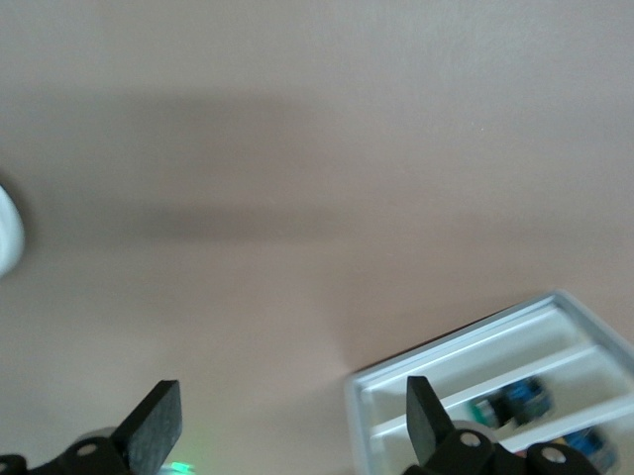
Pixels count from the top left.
Given point (x=93, y=121) and the point at (x=467, y=372), return the one closer to the camera.
Answer: Of point (x=93, y=121) and the point at (x=467, y=372), the lower depth value goes to point (x=93, y=121).
What's the depth to point (x=265, y=135)?
Answer: Point (x=265, y=135) lies at roughly 362 mm from the camera.
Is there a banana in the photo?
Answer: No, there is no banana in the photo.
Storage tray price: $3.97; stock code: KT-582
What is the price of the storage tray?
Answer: The storage tray costs $3.97.
What's the range from the camera to point (x=463, y=65)?
Answer: Point (x=463, y=65) lies at roughly 341 mm from the camera.
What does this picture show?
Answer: A robot gripper's two dark fingers are over a plain beige surface, with a white divided container holding a few small items and part of a rounded white object at the edge.
